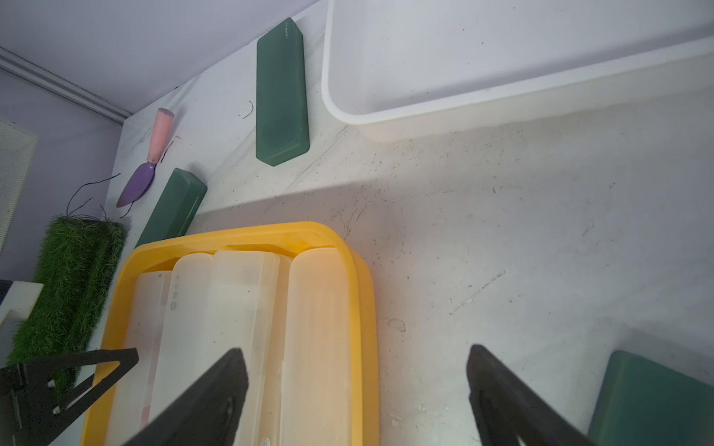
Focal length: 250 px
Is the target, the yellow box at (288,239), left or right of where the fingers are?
left
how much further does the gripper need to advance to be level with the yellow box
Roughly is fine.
~137 millimetres
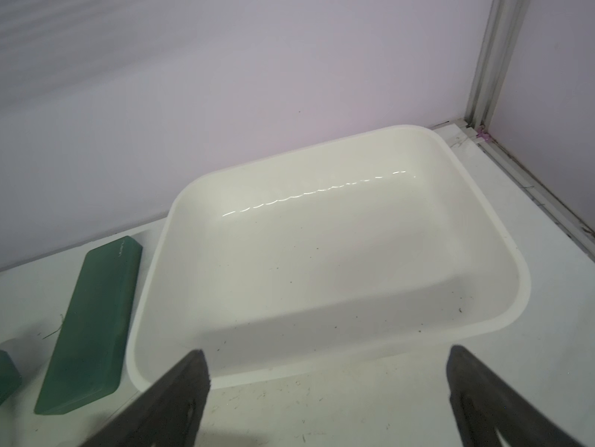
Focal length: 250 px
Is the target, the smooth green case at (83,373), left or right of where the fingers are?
left
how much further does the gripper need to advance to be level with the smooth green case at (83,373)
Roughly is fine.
~107 millimetres
